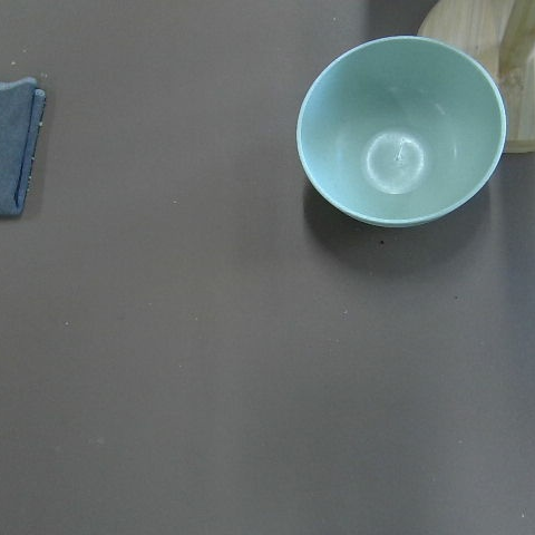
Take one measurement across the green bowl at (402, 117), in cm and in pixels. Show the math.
Actual span ≈ 13.4 cm
Edges: (297, 131), (505, 131)
Apparent span = 505 - 297 = 208 px
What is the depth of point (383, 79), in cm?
37.3
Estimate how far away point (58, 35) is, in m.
0.477
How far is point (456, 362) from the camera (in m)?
0.353
